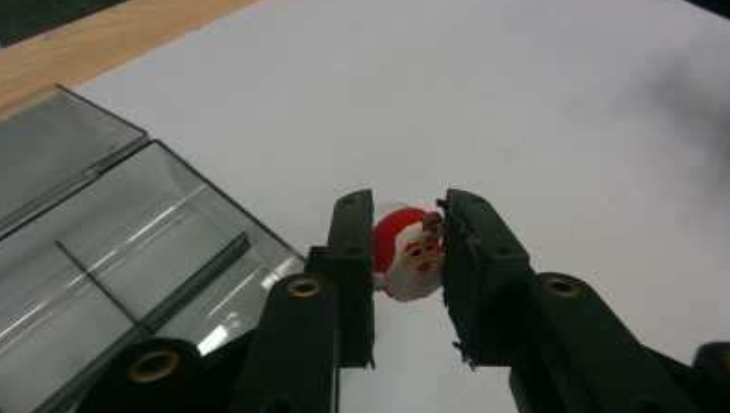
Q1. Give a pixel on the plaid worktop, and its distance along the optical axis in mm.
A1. I can't see the plaid worktop here.

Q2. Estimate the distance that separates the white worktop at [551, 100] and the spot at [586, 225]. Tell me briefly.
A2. Roughly 113 mm in a straight line.

